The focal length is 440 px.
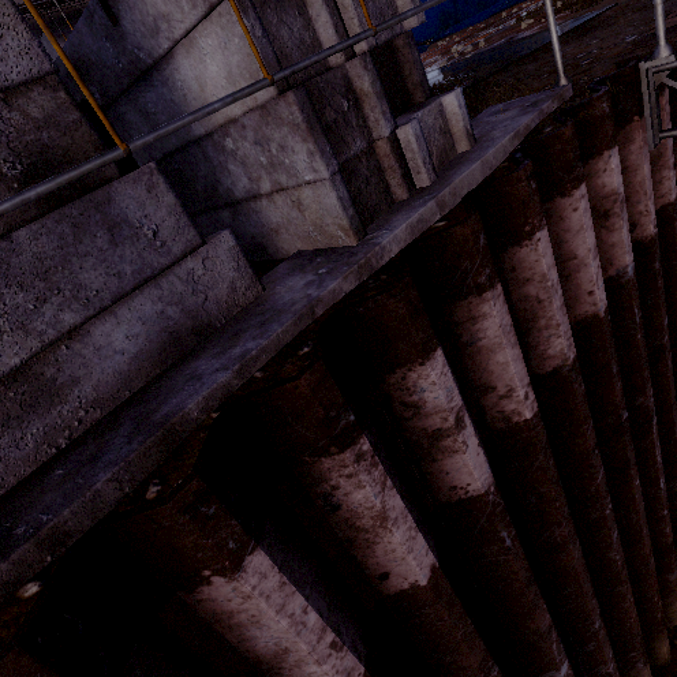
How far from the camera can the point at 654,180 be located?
3.36m

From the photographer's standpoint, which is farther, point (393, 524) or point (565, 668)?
point (565, 668)

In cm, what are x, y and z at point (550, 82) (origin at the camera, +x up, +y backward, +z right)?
(205, -334, 170)

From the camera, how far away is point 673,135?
277 centimetres

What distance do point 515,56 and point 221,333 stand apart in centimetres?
483

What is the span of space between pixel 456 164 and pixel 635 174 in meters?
1.58

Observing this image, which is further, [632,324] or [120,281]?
[632,324]

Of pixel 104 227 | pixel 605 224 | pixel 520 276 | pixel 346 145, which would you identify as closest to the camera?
pixel 104 227

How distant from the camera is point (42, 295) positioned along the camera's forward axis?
151cm

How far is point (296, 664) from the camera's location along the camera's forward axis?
166 cm

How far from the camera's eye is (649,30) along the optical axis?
331cm

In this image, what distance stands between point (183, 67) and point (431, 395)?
188cm

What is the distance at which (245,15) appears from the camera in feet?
5.26

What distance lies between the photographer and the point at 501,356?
2193 mm

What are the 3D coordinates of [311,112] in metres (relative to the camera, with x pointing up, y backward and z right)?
(0.95, -1.76, -0.11)

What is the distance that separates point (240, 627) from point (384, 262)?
1463mm

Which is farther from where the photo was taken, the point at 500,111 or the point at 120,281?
the point at 500,111

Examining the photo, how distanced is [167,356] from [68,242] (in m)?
0.57

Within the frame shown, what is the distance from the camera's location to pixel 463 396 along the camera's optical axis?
7.05 feet

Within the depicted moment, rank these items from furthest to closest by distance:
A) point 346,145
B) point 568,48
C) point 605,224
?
1. point 568,48
2. point 605,224
3. point 346,145

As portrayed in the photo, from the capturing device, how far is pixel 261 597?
145cm

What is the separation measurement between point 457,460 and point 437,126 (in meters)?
1.80

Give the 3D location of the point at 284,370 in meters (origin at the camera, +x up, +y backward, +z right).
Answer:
(-0.11, -1.55, -0.19)
